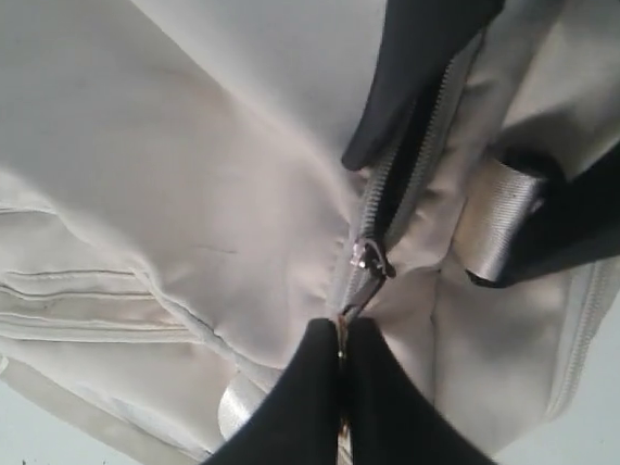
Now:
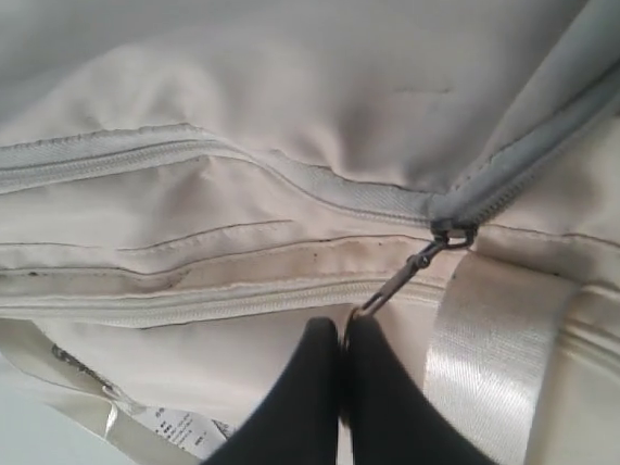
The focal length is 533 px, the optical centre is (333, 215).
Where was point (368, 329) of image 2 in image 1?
on the gripper
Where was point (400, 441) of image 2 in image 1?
on the gripper
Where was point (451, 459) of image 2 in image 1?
on the gripper
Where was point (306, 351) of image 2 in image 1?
on the gripper
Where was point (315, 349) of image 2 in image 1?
on the gripper
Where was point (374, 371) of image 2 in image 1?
on the gripper
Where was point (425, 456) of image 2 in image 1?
on the gripper
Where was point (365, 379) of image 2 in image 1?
on the gripper
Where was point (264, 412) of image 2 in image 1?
on the gripper
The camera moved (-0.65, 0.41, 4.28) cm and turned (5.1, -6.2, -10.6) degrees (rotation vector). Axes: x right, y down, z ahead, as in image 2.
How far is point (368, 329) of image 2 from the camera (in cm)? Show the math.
In image 1: it moves with the camera, so can't triangulate
Depth by eye ≈ 10.7 cm
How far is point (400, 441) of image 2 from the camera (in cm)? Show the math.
In image 1: it moves with the camera, so can't triangulate
Depth by eye ≈ 7.2 cm
